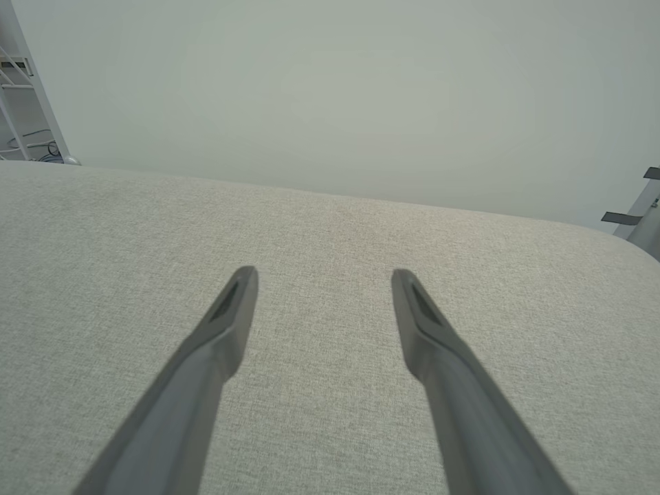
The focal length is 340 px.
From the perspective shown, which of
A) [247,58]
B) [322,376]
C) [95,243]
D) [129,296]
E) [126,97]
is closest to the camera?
[322,376]

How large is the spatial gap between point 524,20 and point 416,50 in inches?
5.79

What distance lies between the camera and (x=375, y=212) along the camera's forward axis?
42.4 centimetres

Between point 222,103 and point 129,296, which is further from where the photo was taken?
point 222,103

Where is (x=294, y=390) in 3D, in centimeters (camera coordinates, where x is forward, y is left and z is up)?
(22.2, 2.4, -9.4)

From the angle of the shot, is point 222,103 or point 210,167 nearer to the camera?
point 222,103

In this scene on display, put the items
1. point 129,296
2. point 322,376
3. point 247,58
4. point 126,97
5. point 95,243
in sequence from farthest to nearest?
point 126,97
point 247,58
point 95,243
point 129,296
point 322,376

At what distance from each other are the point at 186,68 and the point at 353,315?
0.552 metres

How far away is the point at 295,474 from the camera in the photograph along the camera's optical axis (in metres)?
0.187

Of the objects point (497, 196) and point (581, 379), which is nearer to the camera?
point (581, 379)

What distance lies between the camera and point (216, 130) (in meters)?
0.642

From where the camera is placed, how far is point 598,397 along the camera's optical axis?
0.244 m

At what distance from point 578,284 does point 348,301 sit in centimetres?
23.7

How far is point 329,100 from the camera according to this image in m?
0.573

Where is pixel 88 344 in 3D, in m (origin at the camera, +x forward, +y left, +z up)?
(0.232, 0.175, -0.070)

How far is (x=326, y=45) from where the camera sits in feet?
1.709

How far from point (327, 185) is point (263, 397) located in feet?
1.673

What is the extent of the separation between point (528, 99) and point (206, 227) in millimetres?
517

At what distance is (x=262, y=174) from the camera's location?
26.97 inches

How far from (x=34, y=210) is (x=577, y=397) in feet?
1.781

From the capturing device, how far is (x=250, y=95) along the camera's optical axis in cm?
59.0

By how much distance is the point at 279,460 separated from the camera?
0.191 m

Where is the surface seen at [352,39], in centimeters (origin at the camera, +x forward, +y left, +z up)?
(51.0, -3.4, 31.7)
